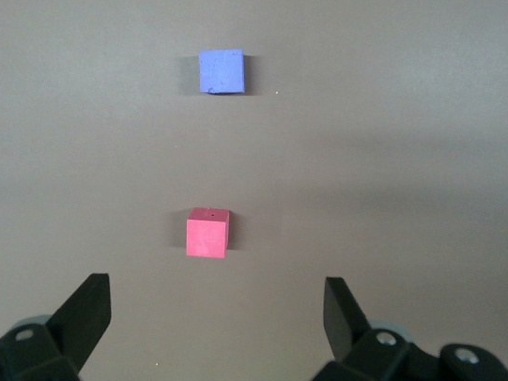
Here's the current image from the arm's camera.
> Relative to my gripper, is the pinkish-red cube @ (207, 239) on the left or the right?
Left
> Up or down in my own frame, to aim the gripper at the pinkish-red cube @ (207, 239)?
Down
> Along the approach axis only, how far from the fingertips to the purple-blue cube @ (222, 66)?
36.5 centimetres
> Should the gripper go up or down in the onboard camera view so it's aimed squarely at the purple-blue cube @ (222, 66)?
Up
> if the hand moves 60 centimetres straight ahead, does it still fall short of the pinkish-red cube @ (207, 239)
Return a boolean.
False
